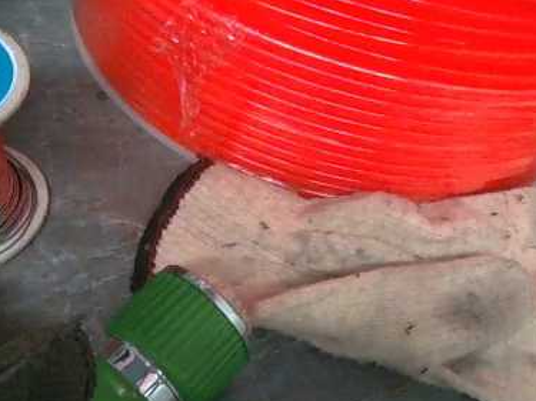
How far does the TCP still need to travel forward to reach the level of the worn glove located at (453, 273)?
I'd say 9.0 cm.

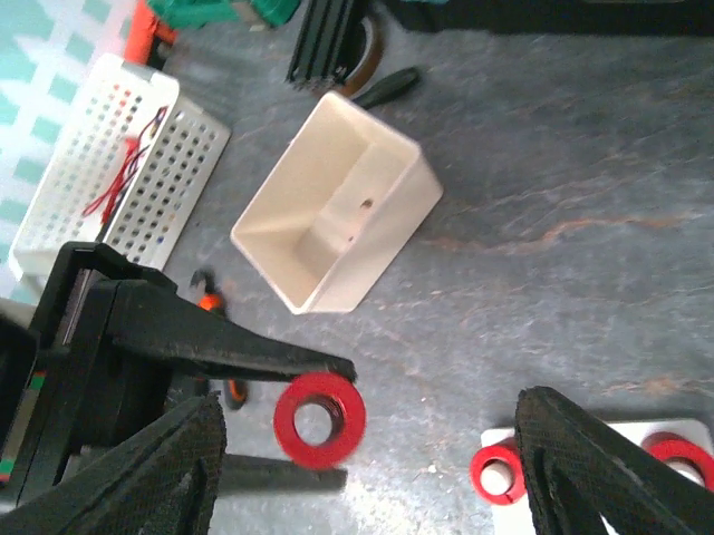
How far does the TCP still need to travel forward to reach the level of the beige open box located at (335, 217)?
I'd say 29.7 cm.

